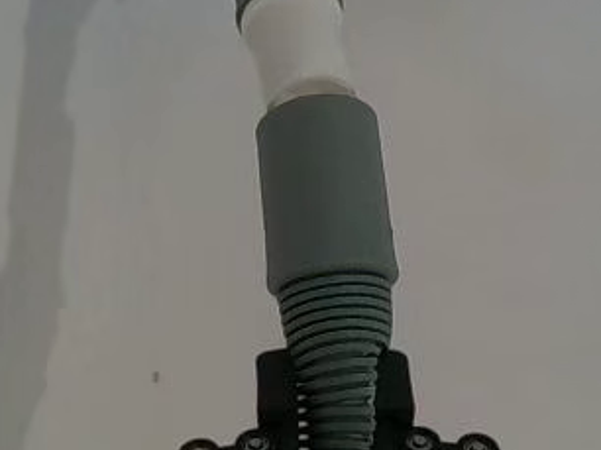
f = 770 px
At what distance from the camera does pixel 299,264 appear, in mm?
163 millimetres or so.

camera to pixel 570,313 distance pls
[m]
0.459 metres, roughly.

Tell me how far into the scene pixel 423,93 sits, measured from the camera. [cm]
I'd estimate 50.0 centimetres.

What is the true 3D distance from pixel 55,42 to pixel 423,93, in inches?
Straight line: 11.4 inches.

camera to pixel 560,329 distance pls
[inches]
Roughly 18.0 inches from the viewpoint.

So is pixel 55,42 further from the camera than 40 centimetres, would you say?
no

